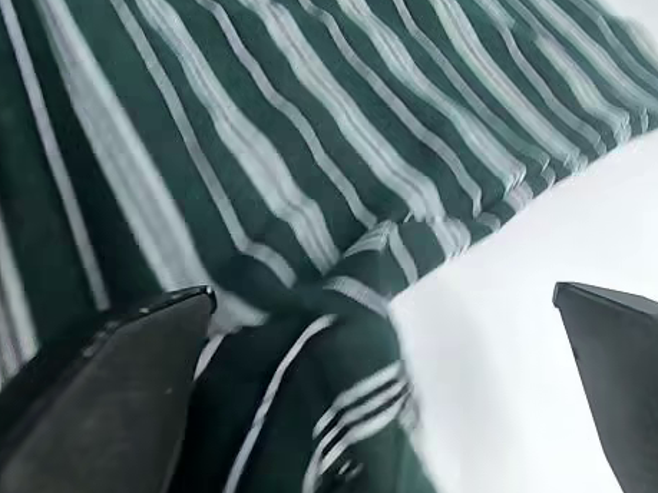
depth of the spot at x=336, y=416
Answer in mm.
88 millimetres
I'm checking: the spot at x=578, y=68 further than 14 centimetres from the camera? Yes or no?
yes
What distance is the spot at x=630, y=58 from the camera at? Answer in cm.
23.9 centimetres
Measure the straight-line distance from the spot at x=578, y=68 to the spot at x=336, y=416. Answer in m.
0.225 metres
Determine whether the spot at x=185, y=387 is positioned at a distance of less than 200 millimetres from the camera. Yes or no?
yes
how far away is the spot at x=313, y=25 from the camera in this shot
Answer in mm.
193 millimetres
